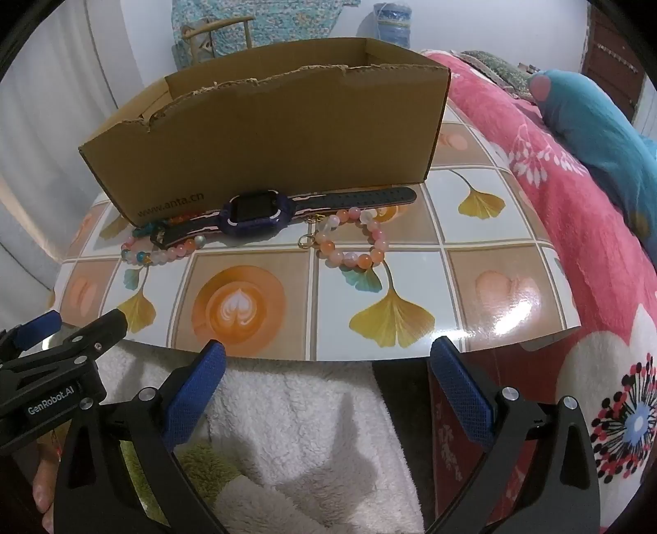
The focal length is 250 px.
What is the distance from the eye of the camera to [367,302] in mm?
141

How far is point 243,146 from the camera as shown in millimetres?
157

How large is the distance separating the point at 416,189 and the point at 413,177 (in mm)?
10

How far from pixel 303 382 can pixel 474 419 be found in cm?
10.6

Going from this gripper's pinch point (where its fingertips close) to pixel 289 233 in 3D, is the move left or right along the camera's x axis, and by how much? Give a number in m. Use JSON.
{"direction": "left", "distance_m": 0.026}

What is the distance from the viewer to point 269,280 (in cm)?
15.2

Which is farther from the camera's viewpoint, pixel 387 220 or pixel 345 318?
pixel 387 220

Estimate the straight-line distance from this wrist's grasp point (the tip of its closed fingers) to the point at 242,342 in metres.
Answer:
0.048

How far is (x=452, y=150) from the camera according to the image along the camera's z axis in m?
0.218

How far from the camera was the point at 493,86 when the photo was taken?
1.153 ft

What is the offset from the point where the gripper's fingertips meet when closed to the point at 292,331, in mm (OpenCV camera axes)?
(-20, -4, 5)

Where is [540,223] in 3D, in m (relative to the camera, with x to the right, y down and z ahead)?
(0.188, -0.042, 0.159)

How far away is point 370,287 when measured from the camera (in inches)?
5.73

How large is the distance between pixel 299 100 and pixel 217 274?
0.123 meters

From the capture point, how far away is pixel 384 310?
5.41 inches

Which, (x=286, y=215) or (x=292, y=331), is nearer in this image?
(x=292, y=331)

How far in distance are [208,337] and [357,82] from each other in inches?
6.97

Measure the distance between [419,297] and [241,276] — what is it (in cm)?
11.0

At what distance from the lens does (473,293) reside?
0.138 metres

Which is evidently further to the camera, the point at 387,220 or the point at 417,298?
the point at 387,220

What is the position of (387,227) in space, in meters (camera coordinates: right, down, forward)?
(0.042, -0.031, 0.169)

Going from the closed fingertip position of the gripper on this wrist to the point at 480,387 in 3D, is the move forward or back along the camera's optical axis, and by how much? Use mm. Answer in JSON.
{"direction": "back", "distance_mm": 62}

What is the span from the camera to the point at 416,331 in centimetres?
13.0

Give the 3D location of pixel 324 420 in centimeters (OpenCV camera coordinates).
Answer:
(-0.1, 9.1, 13.5)

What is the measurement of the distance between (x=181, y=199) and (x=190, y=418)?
185 mm
